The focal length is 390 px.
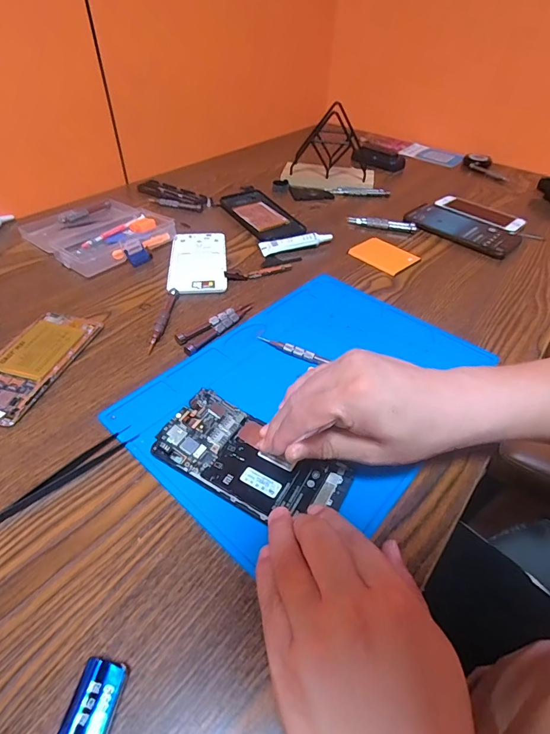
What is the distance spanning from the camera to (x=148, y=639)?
22.9cm

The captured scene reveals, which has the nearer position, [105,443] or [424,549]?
[424,549]

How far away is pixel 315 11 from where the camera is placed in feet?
2.92

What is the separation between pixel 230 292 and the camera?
0.48 metres

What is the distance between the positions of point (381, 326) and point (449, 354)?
76 millimetres

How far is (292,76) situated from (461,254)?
87.0 centimetres

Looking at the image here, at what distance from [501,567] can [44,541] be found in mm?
514

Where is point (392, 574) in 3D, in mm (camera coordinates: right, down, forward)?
(64, 114, 217)

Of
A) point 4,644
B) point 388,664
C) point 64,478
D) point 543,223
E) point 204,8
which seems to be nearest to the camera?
point 388,664

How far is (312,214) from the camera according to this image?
654mm

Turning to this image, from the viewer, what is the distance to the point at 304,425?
26.2 cm

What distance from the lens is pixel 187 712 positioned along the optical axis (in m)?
0.21

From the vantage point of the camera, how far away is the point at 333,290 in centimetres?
48.6

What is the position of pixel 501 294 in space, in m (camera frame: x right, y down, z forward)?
(0.284, -0.090, 0.495)

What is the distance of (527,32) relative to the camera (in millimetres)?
610

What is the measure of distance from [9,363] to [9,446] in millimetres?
94

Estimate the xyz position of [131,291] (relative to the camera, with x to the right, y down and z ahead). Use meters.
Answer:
(-0.172, -0.090, 0.476)

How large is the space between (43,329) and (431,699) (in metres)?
0.43

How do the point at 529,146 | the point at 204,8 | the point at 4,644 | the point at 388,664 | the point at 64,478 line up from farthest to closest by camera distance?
the point at 204,8 > the point at 529,146 > the point at 64,478 > the point at 4,644 > the point at 388,664

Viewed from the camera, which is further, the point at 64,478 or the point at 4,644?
the point at 64,478

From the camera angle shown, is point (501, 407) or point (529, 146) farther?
point (529, 146)

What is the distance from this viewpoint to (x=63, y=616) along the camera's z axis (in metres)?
0.24

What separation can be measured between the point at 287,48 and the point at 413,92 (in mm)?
348
